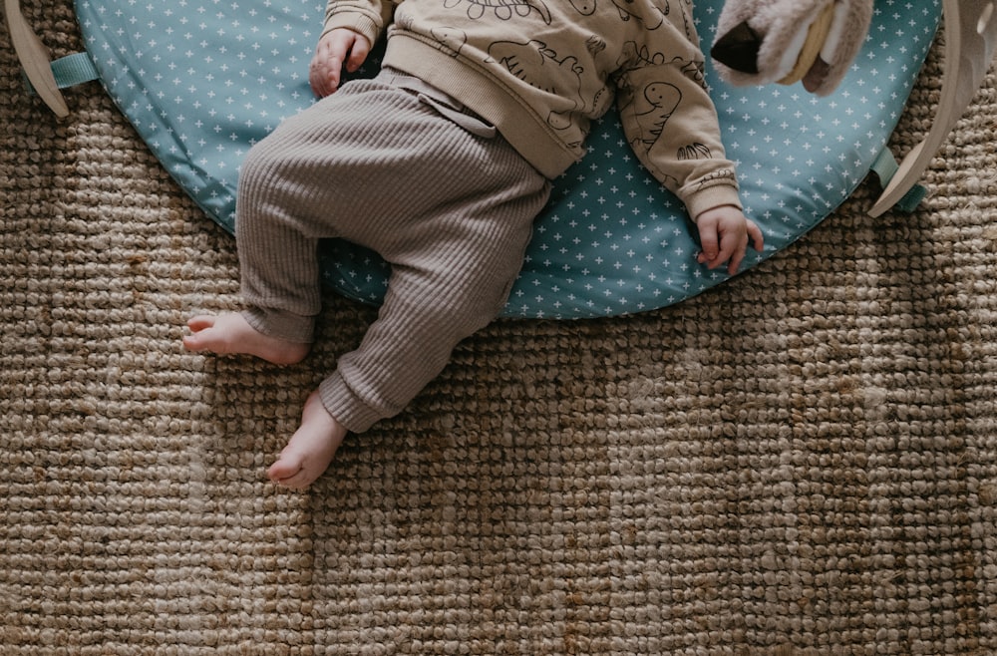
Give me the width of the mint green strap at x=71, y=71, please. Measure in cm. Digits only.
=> 2.8
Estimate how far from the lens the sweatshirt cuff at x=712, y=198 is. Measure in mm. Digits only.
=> 1142
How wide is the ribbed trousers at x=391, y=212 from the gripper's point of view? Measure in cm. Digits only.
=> 25.1
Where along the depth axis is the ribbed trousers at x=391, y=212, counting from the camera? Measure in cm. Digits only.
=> 110.8
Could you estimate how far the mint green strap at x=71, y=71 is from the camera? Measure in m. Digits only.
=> 1.203
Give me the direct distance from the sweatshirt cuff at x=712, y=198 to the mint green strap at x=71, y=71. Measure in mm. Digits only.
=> 611
